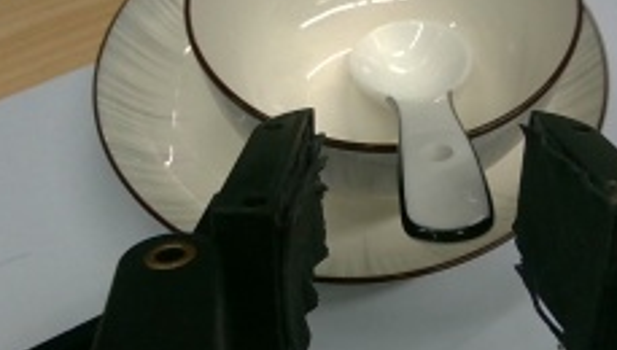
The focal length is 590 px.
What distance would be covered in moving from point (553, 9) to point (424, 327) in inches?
4.12

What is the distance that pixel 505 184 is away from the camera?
7.12 inches

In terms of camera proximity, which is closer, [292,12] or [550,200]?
[550,200]

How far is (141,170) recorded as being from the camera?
19.4 centimetres

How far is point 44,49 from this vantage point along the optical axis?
0.296 meters

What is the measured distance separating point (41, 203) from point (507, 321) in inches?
6.66

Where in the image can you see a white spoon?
[429, 133]

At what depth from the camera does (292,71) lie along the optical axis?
0.207 metres

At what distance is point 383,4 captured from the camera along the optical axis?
0.211 m

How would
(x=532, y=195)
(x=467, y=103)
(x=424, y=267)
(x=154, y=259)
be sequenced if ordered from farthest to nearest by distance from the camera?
1. (x=467, y=103)
2. (x=424, y=267)
3. (x=532, y=195)
4. (x=154, y=259)

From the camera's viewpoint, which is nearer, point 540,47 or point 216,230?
point 216,230

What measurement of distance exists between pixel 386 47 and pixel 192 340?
16.5 centimetres

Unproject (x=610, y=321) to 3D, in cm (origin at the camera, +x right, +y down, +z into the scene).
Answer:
(4.1, 2.0, 7.6)

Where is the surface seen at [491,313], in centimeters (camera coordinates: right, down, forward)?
(5.9, 4.4, 18.4)

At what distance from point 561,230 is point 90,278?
0.545ft

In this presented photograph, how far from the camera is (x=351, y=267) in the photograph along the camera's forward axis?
16.7 centimetres

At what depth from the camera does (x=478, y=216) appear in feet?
0.312

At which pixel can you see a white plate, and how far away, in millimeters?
(152, 106), 218 millimeters

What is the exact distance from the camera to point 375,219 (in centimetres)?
18.1
